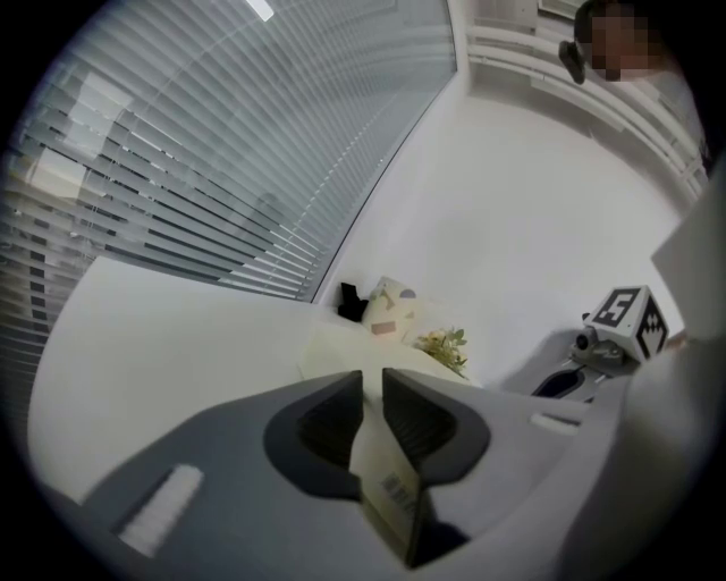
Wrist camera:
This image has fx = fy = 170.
point column 302, row 221 distance from viewpoint (m) ... 0.401
point column 302, row 221 to point column 278, row 351 straight line (m) ... 0.328
point-to-point distance point column 505, row 335–point column 242, row 295 (m) ... 0.826
distance camera to point column 242, row 295 (m) ... 0.289
depth to point column 278, row 351 (m) ... 0.192
more distant: point column 339, row 144 or point column 505, row 335 ... point column 505, row 335
